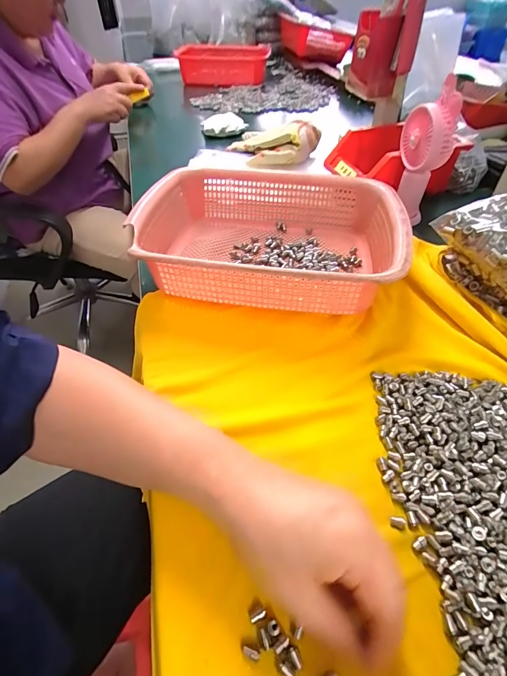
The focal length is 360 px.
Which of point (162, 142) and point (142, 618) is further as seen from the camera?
point (162, 142)

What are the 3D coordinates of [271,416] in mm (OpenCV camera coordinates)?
(15, 68, 309)

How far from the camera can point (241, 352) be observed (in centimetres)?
35.5

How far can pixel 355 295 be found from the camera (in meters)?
0.351

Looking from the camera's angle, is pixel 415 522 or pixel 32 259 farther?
pixel 32 259

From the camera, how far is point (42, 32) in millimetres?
779

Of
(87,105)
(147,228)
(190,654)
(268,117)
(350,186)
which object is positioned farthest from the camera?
(268,117)

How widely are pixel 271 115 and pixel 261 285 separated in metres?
0.796

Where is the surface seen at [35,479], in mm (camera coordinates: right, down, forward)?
(-279, 182, 457)

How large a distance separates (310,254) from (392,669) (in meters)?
0.394

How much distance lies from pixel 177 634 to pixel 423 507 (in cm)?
18.6

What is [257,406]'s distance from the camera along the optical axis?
31.6cm

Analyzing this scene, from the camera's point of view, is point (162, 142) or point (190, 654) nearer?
point (190, 654)

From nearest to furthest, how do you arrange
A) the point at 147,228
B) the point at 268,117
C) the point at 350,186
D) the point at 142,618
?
the point at 147,228 < the point at 350,186 < the point at 142,618 < the point at 268,117

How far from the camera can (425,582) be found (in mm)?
234

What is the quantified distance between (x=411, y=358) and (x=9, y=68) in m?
0.940

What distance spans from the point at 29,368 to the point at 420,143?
0.504 metres

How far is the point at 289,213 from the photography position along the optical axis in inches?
19.69

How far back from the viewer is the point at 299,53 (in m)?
1.201

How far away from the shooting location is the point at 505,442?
0.276m

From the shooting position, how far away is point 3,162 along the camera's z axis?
0.765 m

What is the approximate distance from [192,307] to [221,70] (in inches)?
40.17

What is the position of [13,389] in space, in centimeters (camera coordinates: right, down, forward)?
(-15.2, 3.3, 22.6)
